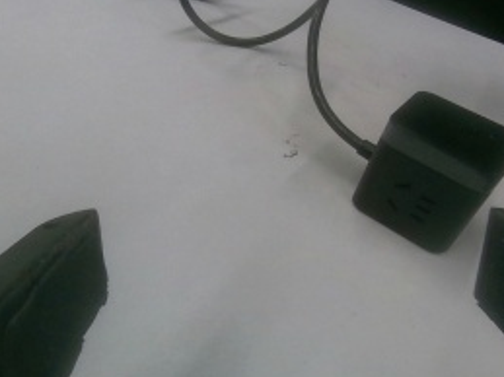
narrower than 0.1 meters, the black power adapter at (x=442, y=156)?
Yep
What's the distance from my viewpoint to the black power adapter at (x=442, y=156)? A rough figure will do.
0.20 meters
